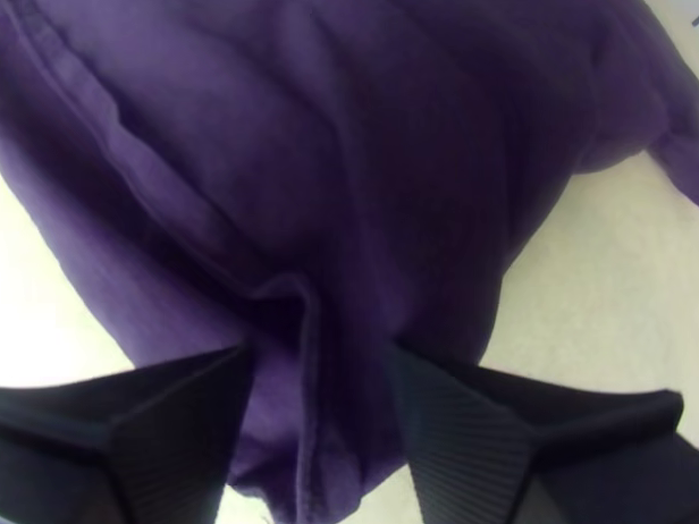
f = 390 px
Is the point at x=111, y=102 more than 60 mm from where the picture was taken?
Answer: yes
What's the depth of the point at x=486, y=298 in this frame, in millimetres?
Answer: 133 mm
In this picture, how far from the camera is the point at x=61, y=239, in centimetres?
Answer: 11.3 cm
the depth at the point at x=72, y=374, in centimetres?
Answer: 11.2 cm
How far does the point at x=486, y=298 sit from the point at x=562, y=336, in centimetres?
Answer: 6.2 cm
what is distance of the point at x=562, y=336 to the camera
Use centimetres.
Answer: 16.1 cm
